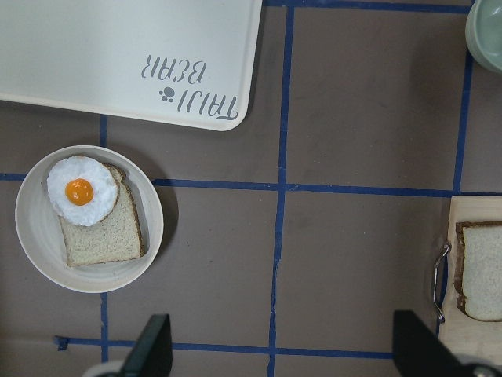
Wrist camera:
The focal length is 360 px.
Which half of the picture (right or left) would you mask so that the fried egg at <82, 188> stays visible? right
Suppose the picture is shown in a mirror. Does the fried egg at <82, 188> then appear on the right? yes
